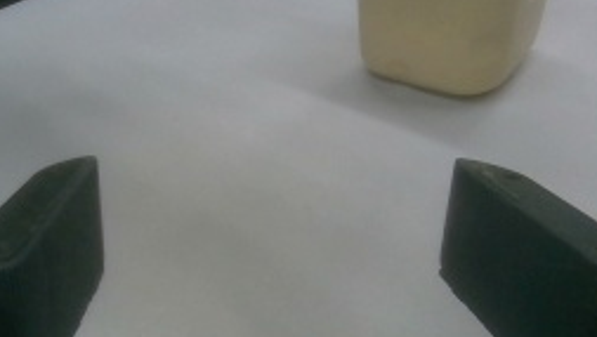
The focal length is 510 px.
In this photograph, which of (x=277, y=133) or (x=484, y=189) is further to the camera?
(x=277, y=133)

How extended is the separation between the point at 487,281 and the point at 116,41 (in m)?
0.37

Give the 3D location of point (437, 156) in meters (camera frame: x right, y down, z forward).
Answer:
(0.067, -0.006, 0.263)

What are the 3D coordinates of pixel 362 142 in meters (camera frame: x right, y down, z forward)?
(0.032, -0.014, 0.276)

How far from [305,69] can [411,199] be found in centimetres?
13.0

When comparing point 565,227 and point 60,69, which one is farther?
point 60,69

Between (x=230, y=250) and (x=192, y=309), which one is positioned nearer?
(x=192, y=309)

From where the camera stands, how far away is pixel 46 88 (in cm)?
34.9

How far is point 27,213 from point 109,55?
1.105 feet

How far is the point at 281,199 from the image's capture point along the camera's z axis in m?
0.25

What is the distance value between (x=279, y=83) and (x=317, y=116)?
0.04m

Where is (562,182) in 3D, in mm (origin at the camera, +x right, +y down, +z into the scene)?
(115, 6, 245)

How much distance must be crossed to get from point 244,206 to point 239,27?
0.640 ft

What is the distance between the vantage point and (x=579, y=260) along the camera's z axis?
7.9 centimetres

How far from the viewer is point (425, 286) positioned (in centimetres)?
20.8

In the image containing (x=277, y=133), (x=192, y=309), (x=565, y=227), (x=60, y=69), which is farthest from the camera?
(x=60, y=69)

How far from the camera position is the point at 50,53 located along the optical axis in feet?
1.28

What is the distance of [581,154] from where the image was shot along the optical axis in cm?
25.8

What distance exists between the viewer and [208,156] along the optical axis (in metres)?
0.28

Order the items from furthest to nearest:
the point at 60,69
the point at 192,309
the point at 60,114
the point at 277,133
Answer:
the point at 60,69, the point at 60,114, the point at 277,133, the point at 192,309

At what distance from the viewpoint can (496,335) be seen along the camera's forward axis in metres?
0.10

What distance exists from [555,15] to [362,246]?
23.8cm

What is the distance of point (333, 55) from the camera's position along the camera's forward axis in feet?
1.14
